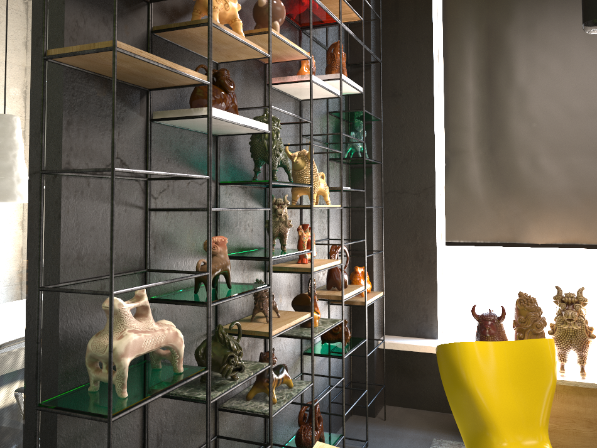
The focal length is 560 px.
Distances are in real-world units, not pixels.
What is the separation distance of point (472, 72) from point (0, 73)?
11.8ft

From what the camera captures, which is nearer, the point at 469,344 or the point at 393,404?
the point at 469,344

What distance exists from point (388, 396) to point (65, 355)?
339 centimetres

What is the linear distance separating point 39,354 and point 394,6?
12.8 feet

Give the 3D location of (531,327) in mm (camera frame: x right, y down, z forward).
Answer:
(1478, 655, 3584)

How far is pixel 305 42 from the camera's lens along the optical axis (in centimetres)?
349

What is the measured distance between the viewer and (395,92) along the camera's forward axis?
14.8ft

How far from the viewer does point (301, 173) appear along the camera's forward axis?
3.01 meters

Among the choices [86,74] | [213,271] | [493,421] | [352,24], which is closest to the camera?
[86,74]

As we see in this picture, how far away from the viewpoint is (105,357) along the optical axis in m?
1.67

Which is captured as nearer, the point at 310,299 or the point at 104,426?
the point at 104,426

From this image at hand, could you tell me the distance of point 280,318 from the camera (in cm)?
275

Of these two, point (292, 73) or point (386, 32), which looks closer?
point (292, 73)

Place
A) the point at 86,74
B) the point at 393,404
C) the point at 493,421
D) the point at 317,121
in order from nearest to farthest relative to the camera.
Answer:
the point at 86,74 → the point at 493,421 → the point at 317,121 → the point at 393,404

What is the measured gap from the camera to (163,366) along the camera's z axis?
6.58 ft

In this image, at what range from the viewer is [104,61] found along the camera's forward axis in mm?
1652

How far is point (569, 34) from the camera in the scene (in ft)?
13.1

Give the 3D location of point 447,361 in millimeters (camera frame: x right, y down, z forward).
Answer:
(802, 739, 3066)

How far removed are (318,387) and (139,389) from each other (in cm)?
218

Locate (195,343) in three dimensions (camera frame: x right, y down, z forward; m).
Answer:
(-0.43, 0.50, 2.39)

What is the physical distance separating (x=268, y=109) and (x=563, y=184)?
8.37 feet

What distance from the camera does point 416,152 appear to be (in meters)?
4.47

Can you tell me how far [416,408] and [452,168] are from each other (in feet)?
6.33
